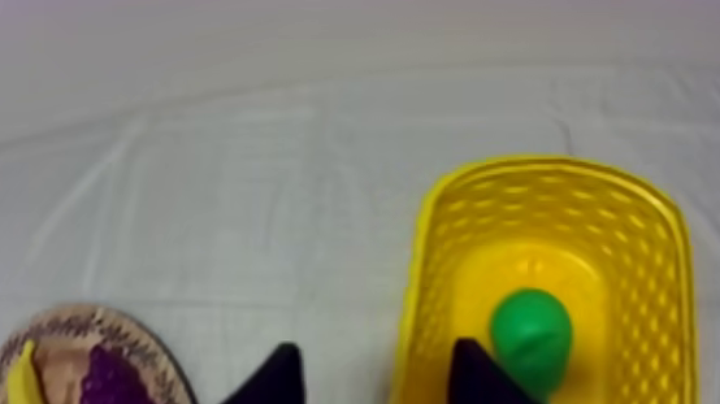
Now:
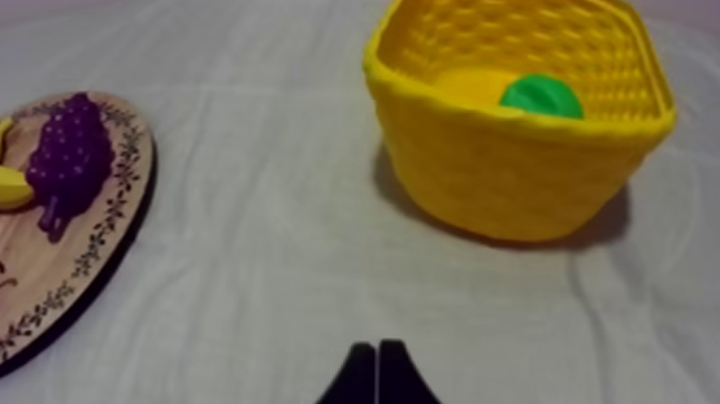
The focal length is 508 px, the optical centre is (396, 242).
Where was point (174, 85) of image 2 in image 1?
[180, 287]
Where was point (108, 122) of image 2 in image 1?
[133, 358]
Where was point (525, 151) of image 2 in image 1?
out of view
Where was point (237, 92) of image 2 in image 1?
[249, 301]
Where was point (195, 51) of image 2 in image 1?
[187, 225]
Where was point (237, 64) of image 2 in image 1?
[237, 249]
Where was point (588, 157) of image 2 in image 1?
out of view
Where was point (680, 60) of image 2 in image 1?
out of view
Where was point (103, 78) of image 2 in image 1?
[102, 270]
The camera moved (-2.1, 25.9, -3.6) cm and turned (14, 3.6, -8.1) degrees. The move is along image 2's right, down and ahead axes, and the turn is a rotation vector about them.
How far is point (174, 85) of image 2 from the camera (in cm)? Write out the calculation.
Same point in image 1: (180, 287)
Lens distortion: too large to triangulate
Depth by eye ≈ 42.9 cm
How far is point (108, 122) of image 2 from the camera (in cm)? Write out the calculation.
Same point in image 1: (133, 358)
Lens distortion: too large to triangulate
Depth by eye ≈ 37.6 cm
